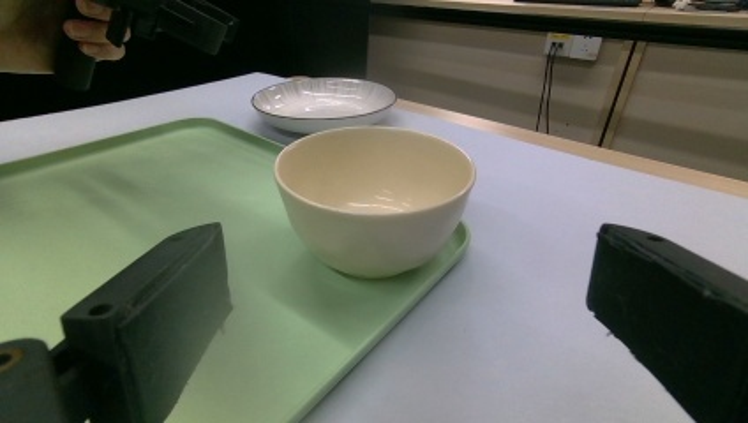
Which side is the cream bowl at pixel (374, 180) on compared to the green tray at pixel (97, 198) in the image, right or left?
(a) left
(b) right
(b) right
Moving the white plate at pixel (309, 104) so it sits at the green tray at pixel (97, 198): farther from the camera, or closer to the camera?
(a) closer
(b) farther
(a) closer
Estimate the width of the cream bowl at pixel (374, 180): is it below 5.7 centimeters?
(a) Yes
(b) No
(b) No
To reach where the white plate at pixel (309, 104) sits, must the cream bowl at pixel (374, 180) move closer to the camera or farther from the camera?
(a) farther
(b) closer
(a) farther
